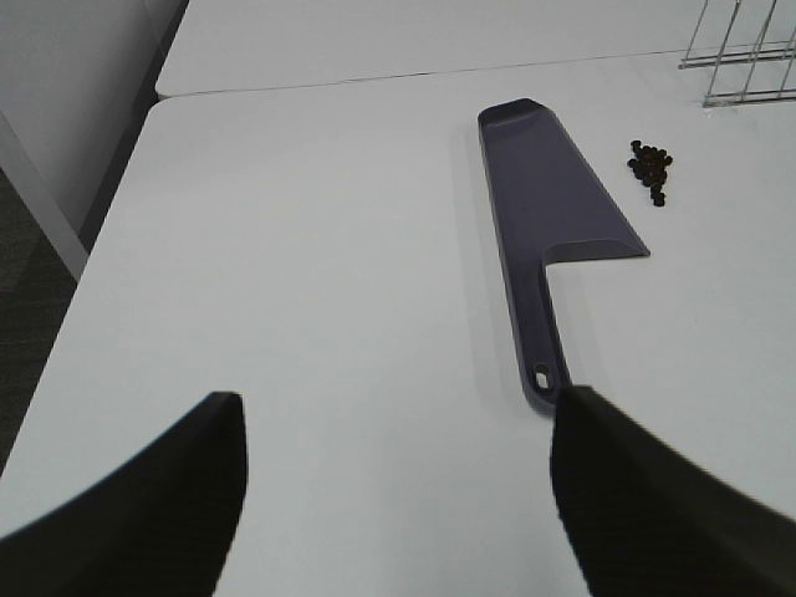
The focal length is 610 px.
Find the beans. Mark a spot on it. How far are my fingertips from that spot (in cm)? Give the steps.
Where the fingertips would meet: at (395, 432), depth ≈ 12.1 cm
Beans: at (653, 169), depth ≈ 53.7 cm
Forward = object depth − fingertip depth = 53.7 − 12.1 = 41.6 cm
Right of the fingertips ≈ 22.4 cm
Down from the fingertips ≈ -12.0 cm
Straight-line distance = √(forward² + right² + down²) = √(41.6² + 22.4² + (-12.0)²) = 48.7 cm
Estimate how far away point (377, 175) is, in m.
0.556
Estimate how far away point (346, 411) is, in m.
0.401
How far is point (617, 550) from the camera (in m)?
0.092
